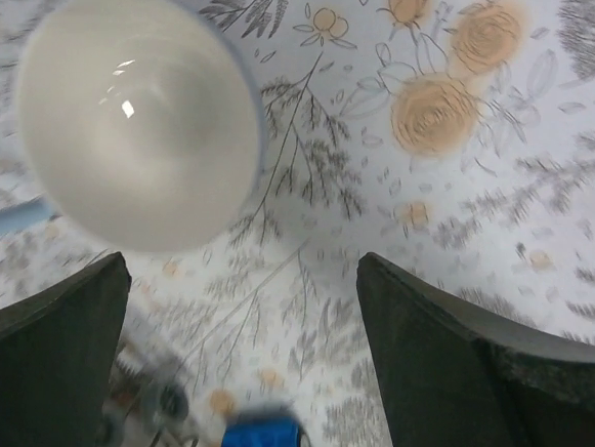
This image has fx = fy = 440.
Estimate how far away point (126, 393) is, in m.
0.332
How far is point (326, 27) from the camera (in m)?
0.219
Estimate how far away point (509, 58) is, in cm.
20.2
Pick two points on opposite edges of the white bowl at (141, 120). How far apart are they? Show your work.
Actual size: about 11.5 cm
Edge pixels: (19, 62), (255, 180)
Size in the image = sqrt((255 - 19)^2 + (180 - 62)^2) = 264 px
